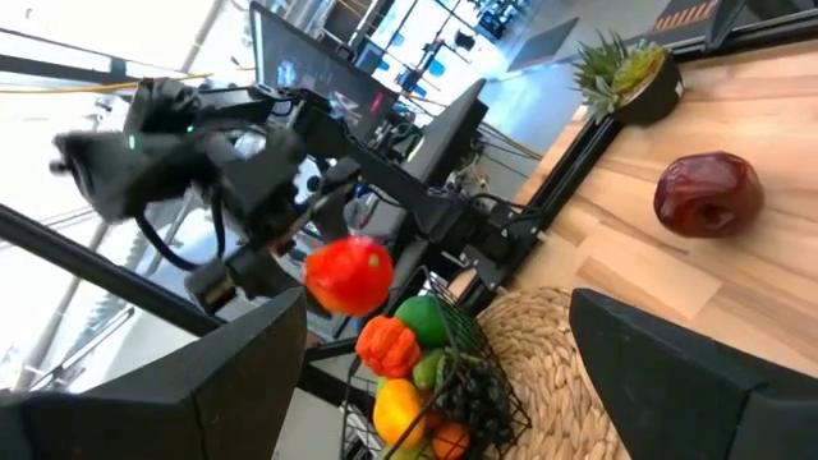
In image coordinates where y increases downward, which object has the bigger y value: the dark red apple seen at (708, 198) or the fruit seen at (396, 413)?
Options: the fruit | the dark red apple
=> the fruit
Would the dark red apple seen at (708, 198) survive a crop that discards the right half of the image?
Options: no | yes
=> no
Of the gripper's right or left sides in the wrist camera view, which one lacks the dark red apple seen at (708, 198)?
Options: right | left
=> left
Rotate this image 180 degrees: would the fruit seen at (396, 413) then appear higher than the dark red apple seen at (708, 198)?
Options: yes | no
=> yes
